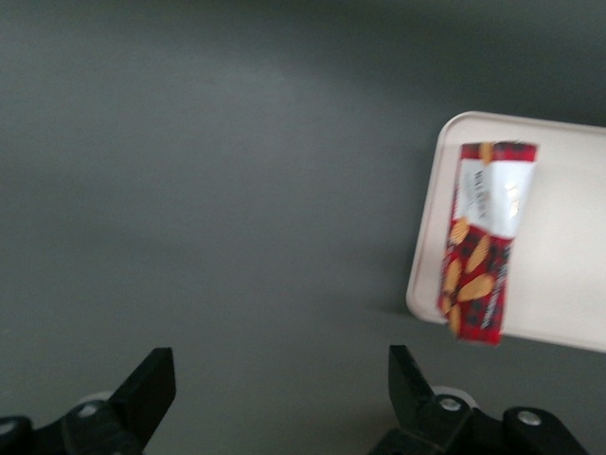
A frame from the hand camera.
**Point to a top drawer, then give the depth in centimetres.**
No top drawer in view.

**Locate the red cookie box with one point.**
(486,240)

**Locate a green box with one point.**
No green box in this image.

**Find the tray. Give the pixel, then the depth in centimetres.**
(569,275), 45.6 cm

